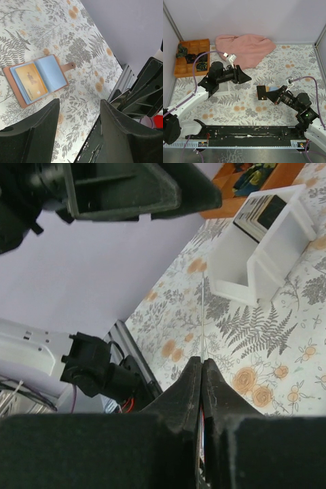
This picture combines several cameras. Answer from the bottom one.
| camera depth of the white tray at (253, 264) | 0.386 metres. |
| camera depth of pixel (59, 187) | 0.270 metres. |
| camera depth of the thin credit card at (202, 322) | 0.538 metres. |
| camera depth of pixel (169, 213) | 0.252 metres. |
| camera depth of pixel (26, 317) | 0.777 metres. |
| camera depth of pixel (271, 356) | 0.377 metres. |
